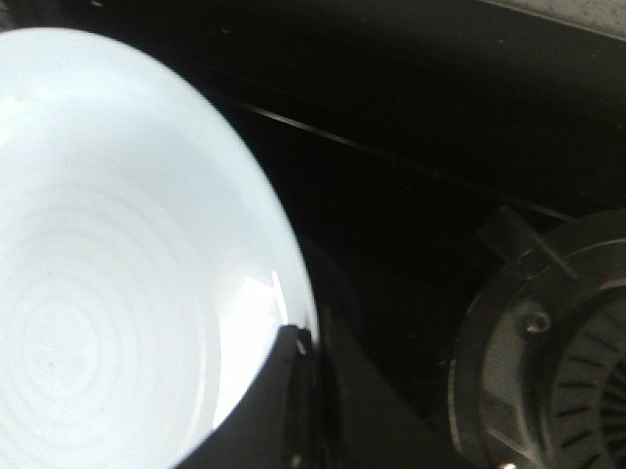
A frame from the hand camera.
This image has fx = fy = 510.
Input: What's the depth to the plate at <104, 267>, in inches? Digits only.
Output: 5.6
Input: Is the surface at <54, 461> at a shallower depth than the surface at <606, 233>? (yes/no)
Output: Yes.
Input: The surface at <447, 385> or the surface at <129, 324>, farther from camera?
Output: surface at <447, 385>
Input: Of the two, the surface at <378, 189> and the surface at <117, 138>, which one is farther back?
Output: surface at <378, 189>
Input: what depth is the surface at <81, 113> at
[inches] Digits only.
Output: 5.6
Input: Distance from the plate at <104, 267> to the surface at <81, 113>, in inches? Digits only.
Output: 1.7
